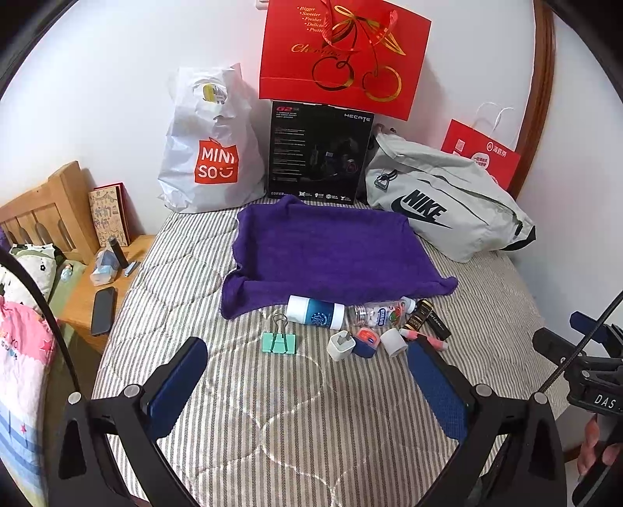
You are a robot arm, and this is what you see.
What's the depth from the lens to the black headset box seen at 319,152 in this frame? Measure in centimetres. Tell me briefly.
Maybe 46.6 cm.

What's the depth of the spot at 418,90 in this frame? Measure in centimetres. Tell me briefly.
Maybe 42.1 cm.

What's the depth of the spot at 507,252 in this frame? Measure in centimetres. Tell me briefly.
Maybe 54.9 cm.

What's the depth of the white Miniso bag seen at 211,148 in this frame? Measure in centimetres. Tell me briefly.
Maybe 37.2 cm.

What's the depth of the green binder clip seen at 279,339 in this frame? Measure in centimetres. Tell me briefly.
Maybe 30.5 cm.

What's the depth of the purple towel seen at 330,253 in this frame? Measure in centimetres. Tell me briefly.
Maybe 42.8 cm.

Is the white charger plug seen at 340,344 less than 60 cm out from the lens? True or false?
True

